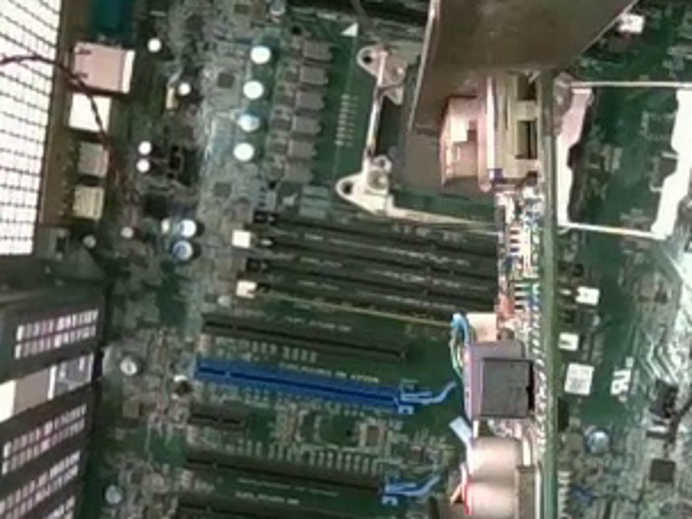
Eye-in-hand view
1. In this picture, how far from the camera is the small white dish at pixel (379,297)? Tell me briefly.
The camera can't see the small white dish from here.
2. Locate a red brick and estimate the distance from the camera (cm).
I can't find the red brick in this picture.
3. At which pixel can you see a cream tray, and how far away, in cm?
I'd need a view that shows the cream tray, and this one doesn't.
